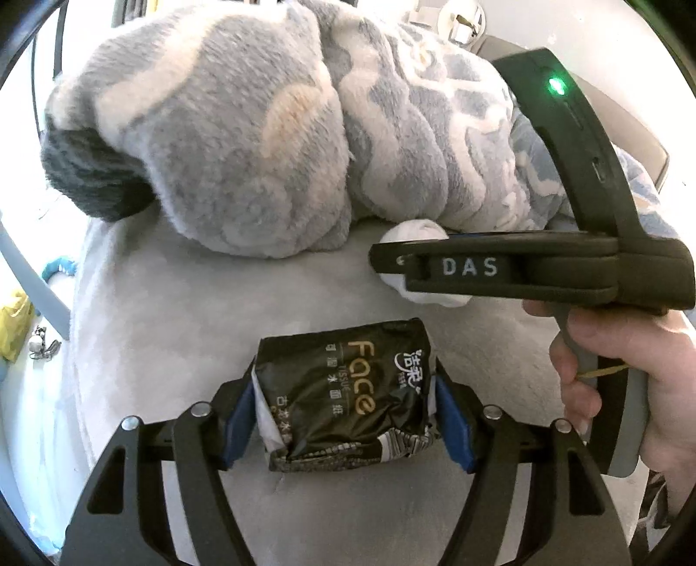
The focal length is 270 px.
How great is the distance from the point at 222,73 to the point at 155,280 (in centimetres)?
12.4

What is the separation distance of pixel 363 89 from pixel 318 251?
0.113 meters

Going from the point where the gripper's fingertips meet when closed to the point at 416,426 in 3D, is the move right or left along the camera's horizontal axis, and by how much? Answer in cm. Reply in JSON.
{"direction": "right", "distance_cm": 2.6}

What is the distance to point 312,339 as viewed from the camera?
10.5 cm

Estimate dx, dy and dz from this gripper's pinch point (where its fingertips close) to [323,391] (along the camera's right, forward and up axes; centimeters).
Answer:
(-0.8, -4.1, -0.1)

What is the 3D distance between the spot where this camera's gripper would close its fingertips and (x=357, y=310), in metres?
0.036

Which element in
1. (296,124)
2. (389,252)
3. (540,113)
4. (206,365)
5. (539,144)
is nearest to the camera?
(540,113)

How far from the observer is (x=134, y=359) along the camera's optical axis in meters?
0.101

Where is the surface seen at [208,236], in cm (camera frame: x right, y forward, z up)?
(-6.6, 11.5, 2.5)

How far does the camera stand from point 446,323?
0.166 meters

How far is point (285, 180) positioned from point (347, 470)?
0.414ft

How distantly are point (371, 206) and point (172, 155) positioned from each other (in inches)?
5.36

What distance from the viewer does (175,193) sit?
8.0 centimetres

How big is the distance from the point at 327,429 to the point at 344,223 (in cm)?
13.1

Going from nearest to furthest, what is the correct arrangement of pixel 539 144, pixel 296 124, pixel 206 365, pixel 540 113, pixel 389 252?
pixel 540 113 → pixel 296 124 → pixel 206 365 → pixel 389 252 → pixel 539 144

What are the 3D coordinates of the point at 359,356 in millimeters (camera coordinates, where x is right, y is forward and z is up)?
(5, 101, -26)

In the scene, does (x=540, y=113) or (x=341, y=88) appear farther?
(x=341, y=88)

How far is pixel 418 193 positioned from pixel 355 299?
83 millimetres

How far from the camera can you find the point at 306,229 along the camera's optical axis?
0.147 metres

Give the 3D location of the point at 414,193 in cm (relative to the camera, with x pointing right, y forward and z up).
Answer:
(4.6, 16.8, 6.4)

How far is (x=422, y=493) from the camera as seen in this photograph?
0.298ft

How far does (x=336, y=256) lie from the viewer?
0.185 meters

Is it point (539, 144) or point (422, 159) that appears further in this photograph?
point (539, 144)

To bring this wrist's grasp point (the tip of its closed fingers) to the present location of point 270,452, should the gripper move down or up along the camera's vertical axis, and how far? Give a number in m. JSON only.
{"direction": "down", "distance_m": 0.019}

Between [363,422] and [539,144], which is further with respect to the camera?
[539,144]

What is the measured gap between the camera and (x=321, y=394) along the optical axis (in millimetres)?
88

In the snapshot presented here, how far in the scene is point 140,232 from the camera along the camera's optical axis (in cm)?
15.2
